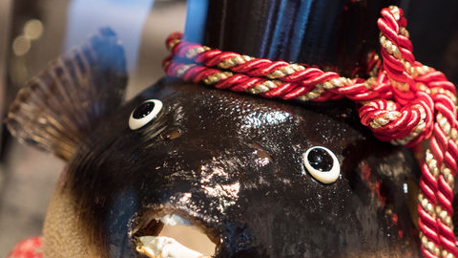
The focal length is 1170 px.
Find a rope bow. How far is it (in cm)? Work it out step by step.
Location: (381, 109)
Endpoints: (173, 35), (450, 188)
Span in the image = √((450 - 173)² + (188 - 35)²) = 316 px
Physical span ≈ 14.9 cm
Depth = focal length × physical span / span in the image = 1170 × 14.9 / 316 = 55.2 cm
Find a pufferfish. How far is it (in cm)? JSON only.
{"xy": [244, 241], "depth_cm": 49.4}
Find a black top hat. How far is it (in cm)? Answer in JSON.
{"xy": [284, 7], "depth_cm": 53.9}
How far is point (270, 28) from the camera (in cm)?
54.2
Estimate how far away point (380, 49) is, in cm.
56.3
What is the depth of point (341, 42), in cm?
55.3
